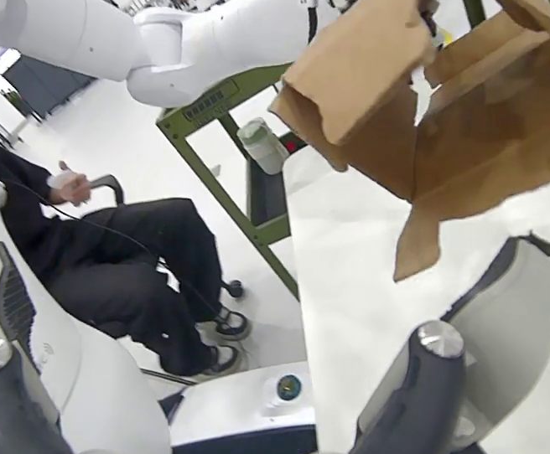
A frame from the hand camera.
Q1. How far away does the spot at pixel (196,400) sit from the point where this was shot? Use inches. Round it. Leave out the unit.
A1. 32

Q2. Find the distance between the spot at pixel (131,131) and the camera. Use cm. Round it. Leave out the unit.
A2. 356

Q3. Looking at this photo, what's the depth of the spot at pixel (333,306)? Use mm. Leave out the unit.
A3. 486

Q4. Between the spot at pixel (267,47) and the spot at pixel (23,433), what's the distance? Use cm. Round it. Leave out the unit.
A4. 38

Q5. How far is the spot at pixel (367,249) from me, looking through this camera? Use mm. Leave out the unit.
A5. 515

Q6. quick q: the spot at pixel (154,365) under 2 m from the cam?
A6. yes

